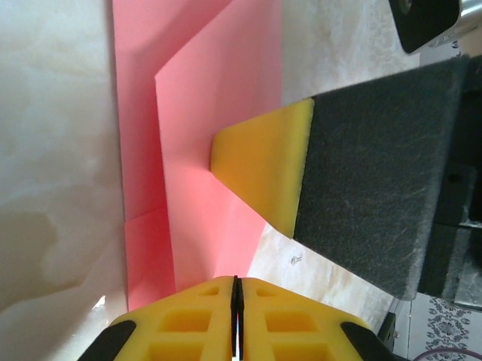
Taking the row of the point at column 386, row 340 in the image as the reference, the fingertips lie above it.
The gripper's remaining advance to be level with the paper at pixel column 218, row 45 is 6.5 centimetres.
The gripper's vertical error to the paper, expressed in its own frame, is 7.0 centimetres up.
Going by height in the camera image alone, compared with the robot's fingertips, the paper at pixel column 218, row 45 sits higher.
